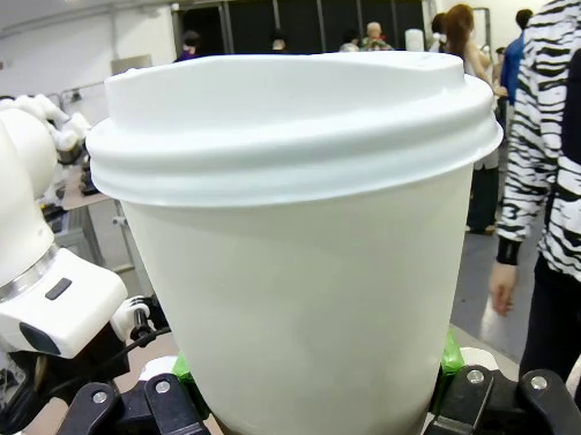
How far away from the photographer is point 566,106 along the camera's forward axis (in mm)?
602

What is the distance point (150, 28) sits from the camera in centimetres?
559.6

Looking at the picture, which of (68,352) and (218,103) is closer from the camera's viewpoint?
(218,103)

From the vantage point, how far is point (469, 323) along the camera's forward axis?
2047mm

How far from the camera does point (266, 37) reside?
5.90 m

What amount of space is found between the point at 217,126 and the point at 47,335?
0.22m

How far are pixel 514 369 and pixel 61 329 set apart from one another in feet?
6.42

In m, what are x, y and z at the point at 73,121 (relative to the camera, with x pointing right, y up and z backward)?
(-1.182, 0.516, -2.039)

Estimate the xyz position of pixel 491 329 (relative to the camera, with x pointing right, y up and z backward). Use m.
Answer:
(1.040, -0.585, -1.962)

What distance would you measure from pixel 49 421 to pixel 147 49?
19.845 feet

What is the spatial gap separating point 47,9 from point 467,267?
550.6cm

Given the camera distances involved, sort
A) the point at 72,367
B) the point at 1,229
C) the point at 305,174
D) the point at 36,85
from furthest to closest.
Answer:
1. the point at 36,85
2. the point at 72,367
3. the point at 1,229
4. the point at 305,174

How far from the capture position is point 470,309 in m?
2.16

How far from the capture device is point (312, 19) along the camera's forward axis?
6058 mm

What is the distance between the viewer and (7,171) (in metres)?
0.22

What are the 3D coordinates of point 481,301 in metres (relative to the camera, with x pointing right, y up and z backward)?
(1.091, -0.487, -2.214)

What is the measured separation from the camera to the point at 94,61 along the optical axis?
5381mm

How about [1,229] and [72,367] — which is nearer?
[1,229]

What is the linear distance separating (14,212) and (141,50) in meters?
6.29

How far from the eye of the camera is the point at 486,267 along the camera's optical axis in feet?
8.33

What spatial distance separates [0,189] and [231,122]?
0.23 metres

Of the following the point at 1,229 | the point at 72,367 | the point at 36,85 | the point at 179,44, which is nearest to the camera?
the point at 1,229

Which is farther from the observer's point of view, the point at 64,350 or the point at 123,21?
the point at 123,21
